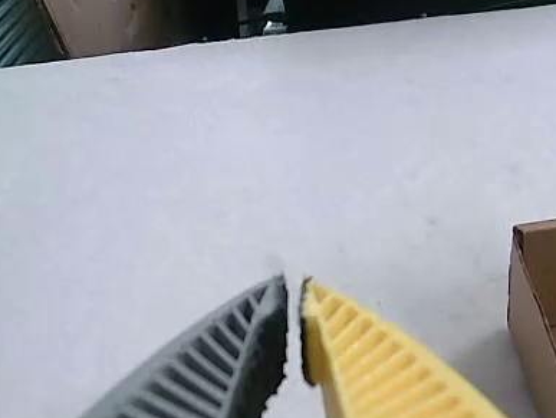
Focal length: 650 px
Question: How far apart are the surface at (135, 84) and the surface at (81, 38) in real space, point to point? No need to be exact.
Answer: That's roughly 68 centimetres.

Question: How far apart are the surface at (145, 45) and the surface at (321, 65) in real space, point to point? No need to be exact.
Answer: That's roughly 95 centimetres.

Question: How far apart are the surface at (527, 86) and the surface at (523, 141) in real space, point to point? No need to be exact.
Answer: That's roughly 5 centimetres.

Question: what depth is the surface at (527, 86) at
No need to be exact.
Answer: Around 36 centimetres.

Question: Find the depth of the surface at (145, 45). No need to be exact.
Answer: Estimated at 130 centimetres.

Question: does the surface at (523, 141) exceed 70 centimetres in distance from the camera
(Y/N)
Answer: N

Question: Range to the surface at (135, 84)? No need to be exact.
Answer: The depth is 45 centimetres.

